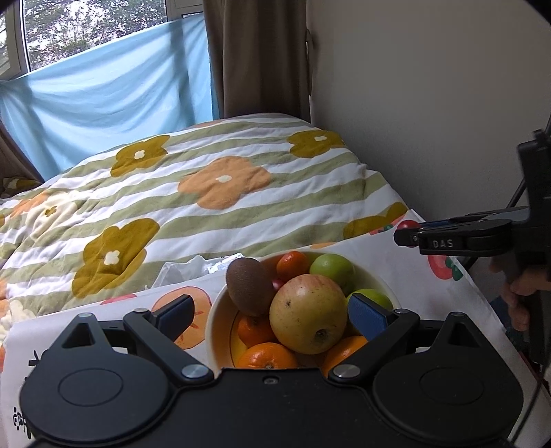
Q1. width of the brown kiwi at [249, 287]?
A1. ~4.4 cm

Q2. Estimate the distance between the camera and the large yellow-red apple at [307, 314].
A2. ~20.0 cm

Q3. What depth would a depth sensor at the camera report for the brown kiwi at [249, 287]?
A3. ~24.1 cm

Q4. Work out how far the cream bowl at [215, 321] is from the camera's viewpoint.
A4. ~24.4 cm

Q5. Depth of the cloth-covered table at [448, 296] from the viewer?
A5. ~27.1 cm

